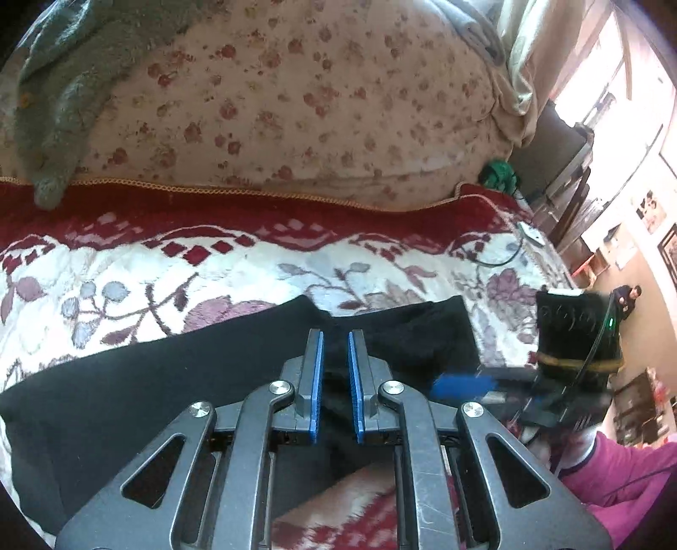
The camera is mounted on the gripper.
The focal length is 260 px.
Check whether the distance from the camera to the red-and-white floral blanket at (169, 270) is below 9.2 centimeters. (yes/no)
No.
